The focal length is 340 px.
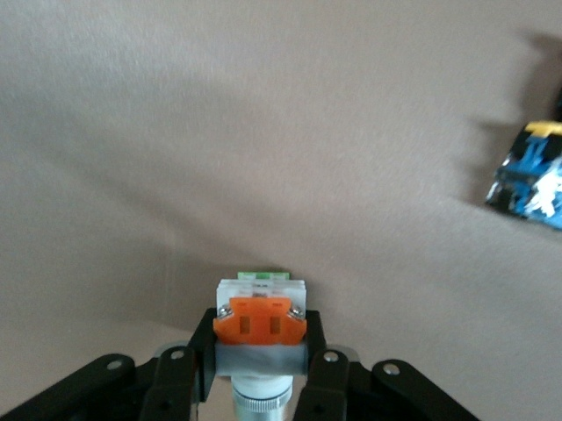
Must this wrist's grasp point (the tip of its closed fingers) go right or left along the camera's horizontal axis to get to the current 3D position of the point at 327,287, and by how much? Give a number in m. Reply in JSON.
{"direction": "right", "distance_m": 0.031}

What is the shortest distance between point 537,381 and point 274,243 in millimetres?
154

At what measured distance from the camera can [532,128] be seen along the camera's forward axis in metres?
0.135

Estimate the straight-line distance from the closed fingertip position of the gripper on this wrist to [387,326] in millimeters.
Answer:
62

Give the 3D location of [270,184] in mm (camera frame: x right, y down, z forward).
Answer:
(-6, -13, 153)

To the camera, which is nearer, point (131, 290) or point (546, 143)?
point (546, 143)

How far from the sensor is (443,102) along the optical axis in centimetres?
14.7

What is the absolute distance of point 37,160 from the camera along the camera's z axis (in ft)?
0.488

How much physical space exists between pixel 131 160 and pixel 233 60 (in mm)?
62

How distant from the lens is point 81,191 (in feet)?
0.497

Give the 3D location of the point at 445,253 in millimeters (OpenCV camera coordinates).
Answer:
(76, 18, 160)

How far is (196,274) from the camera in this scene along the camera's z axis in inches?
6.29

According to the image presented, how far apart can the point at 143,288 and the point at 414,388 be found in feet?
0.401

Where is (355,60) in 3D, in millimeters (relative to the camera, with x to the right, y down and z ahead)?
(30, -65, 144)

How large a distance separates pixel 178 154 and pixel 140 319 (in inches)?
3.22

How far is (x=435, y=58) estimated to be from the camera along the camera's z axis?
0.472ft

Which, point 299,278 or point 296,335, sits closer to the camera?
point 296,335

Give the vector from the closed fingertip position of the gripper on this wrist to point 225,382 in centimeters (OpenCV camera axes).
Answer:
(-1.9, 2.3, 0.6)

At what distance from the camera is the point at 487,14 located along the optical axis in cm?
14.1

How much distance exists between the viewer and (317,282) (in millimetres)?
162

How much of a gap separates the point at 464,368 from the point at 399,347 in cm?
3.6

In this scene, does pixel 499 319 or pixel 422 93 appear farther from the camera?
pixel 499 319

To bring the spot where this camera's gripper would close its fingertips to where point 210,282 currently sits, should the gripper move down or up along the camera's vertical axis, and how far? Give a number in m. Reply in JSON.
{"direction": "up", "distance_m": 0.030}

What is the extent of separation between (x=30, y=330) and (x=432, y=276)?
196 mm

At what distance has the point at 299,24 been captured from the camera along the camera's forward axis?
14.1 centimetres
